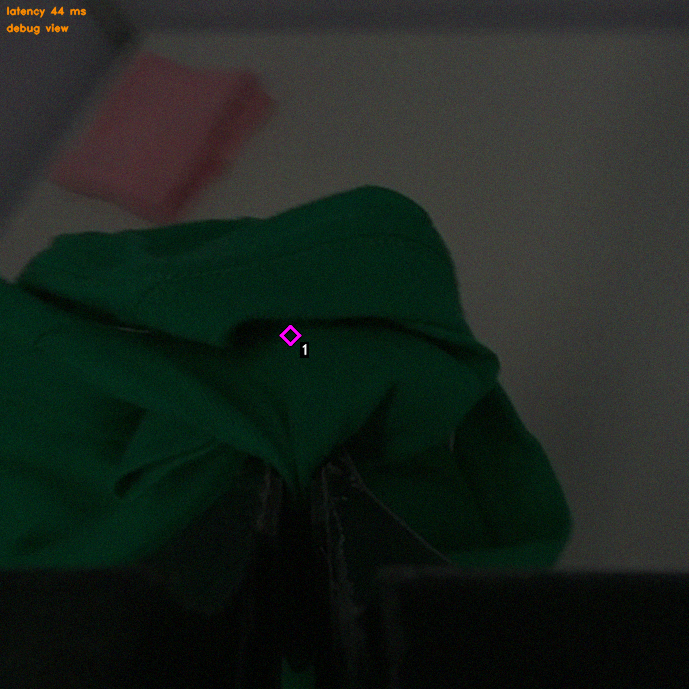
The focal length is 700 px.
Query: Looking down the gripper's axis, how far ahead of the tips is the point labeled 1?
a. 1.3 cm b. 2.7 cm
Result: a
